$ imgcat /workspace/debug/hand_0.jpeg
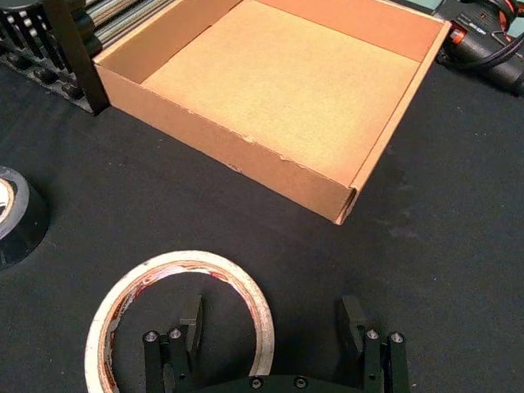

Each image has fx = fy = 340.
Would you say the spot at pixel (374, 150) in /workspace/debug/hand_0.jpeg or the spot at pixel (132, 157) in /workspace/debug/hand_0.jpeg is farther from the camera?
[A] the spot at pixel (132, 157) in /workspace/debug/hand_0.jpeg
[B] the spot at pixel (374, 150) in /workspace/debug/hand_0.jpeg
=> A
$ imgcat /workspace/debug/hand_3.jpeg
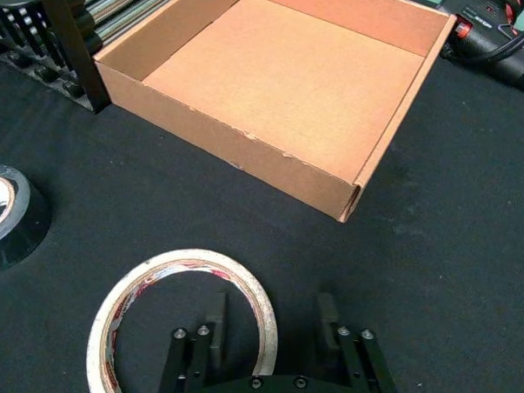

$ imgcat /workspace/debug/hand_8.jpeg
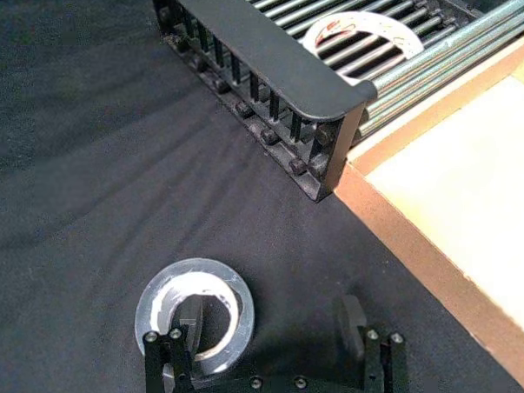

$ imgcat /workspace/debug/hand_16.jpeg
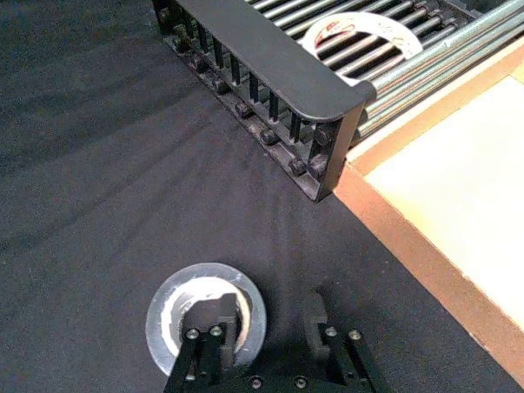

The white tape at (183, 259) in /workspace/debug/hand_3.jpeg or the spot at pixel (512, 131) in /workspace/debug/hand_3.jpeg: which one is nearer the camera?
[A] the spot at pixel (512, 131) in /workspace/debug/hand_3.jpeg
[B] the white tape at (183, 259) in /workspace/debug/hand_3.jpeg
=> B
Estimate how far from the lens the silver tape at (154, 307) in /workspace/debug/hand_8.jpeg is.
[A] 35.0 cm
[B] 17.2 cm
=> B
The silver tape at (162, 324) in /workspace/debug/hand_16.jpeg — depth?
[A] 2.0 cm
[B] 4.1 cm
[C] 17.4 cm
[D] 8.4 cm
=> C
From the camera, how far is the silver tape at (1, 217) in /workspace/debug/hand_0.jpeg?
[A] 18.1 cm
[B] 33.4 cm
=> A
